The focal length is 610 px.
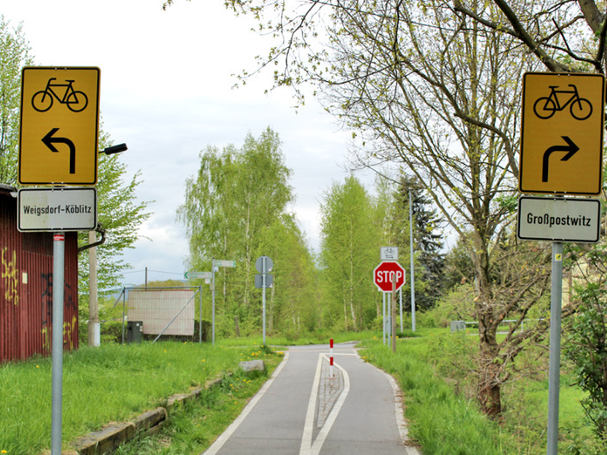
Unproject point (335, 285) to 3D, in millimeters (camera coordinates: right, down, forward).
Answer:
(2563, 4589, 47849)

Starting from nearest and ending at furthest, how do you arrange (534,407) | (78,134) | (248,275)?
(78,134) < (534,407) < (248,275)

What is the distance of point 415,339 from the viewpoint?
3220 cm

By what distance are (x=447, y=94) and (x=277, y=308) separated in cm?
3712

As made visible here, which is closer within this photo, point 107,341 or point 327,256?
point 107,341

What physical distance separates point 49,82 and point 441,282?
155ft

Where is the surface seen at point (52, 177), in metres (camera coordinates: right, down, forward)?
(-1.74, -0.35, 4.18)

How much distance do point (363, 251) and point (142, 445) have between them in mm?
40678

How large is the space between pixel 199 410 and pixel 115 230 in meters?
19.8

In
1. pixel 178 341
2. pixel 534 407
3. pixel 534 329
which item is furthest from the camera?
pixel 178 341

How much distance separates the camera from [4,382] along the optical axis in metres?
7.45

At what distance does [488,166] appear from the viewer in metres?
13.4

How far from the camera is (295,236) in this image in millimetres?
52717

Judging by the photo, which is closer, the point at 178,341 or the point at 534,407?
the point at 534,407

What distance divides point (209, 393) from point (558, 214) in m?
7.65

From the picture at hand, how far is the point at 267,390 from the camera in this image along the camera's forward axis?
12881mm

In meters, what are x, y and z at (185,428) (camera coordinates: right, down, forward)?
(-1.59, 2.71, 8.16)

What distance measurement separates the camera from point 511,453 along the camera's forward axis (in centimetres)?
740

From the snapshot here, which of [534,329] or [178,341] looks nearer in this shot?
[534,329]

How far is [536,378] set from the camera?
12604 mm

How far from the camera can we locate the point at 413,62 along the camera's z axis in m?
12.7

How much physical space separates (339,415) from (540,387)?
6.67 meters

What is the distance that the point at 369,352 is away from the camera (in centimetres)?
2141
